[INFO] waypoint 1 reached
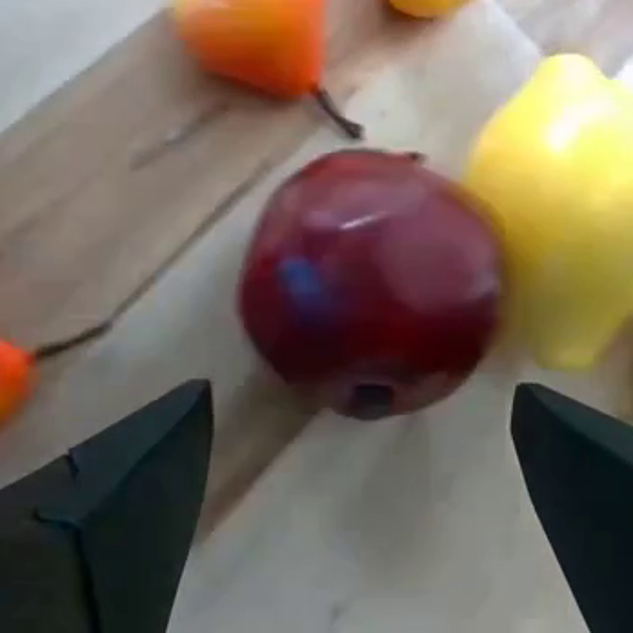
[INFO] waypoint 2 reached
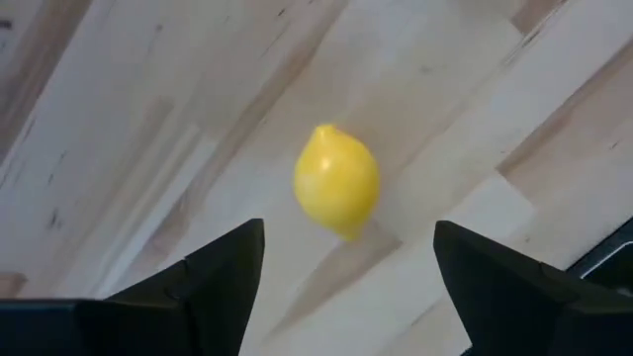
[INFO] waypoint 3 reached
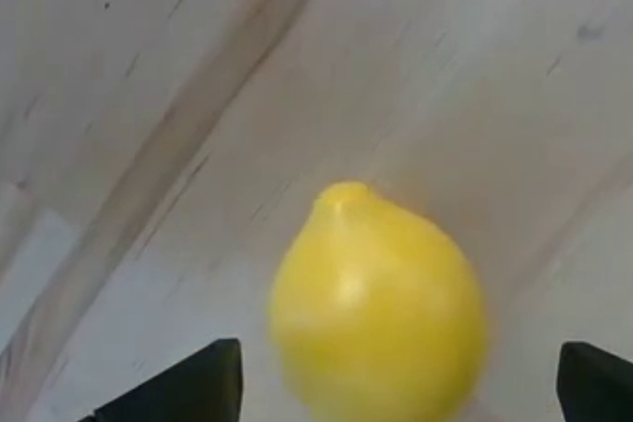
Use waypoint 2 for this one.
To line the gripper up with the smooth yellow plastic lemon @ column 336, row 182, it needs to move 2 millimetres to the left.
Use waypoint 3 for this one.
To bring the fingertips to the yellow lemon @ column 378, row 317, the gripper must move 4 millimetres to the left, 12 millimetres up and 2 millimetres back.
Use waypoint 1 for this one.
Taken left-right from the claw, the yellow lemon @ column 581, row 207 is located 41 millimetres to the right.
